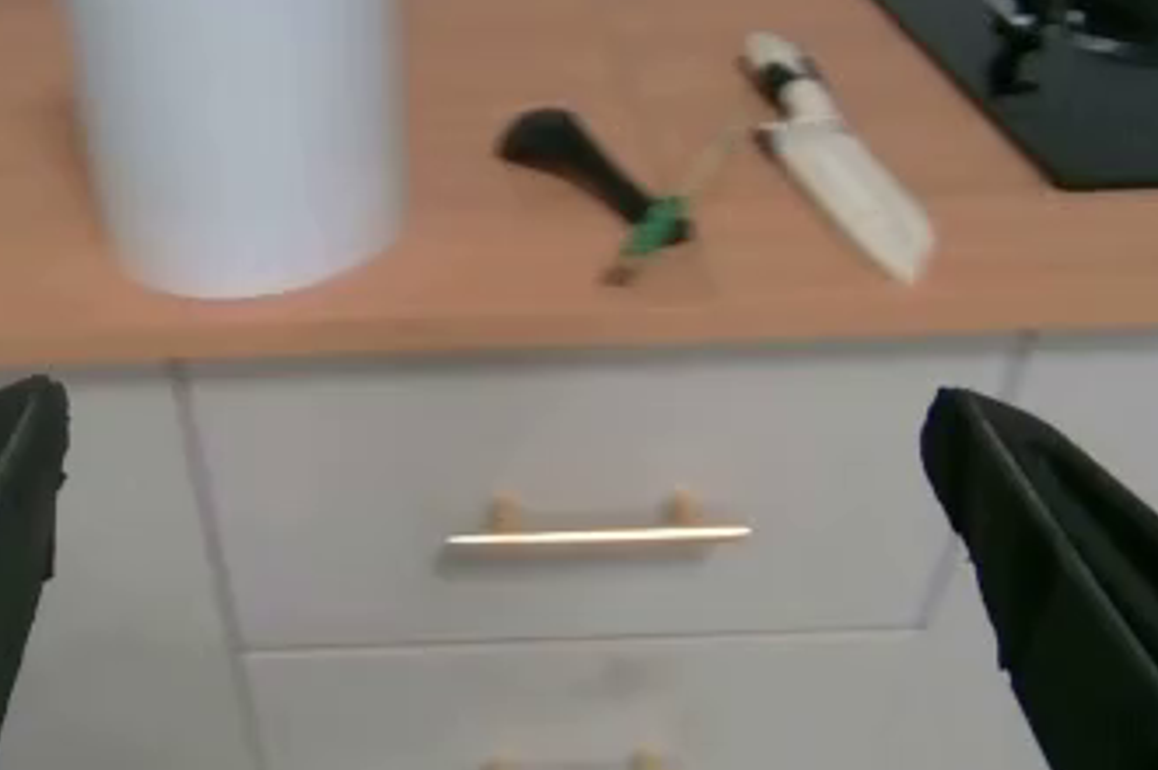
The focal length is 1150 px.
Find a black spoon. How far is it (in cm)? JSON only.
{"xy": [572, 162], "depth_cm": 50.4}
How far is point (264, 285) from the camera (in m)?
0.441
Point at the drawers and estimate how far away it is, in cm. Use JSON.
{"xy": [599, 533], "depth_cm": 51.3}
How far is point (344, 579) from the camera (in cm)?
53.9
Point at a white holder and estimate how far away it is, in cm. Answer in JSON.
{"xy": [208, 47], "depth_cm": 38.5}
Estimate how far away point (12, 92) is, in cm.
62.7
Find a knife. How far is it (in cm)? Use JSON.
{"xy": [837, 162], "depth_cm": 50.3}
